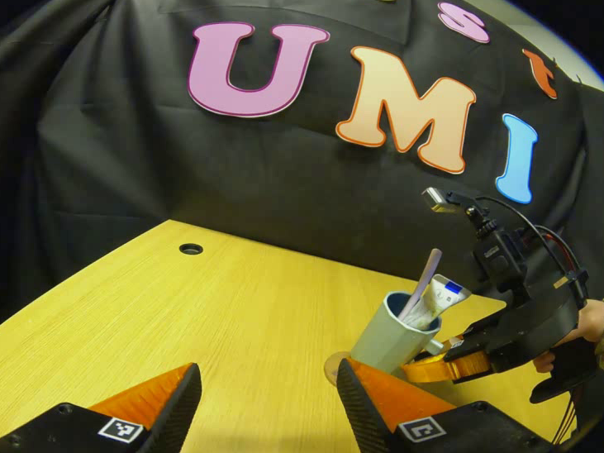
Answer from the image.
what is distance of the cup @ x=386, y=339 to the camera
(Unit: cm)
I'd say 27.5 centimetres.

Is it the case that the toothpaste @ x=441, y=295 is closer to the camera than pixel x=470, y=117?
Yes.

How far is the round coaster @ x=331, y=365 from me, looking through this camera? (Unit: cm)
It's about 33.2 centimetres away.

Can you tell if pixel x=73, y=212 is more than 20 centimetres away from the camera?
Yes.

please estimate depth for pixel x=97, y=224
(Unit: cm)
It's about 58.0 centimetres away.

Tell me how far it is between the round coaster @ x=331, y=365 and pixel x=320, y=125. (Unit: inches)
Approximately 21.4 inches.

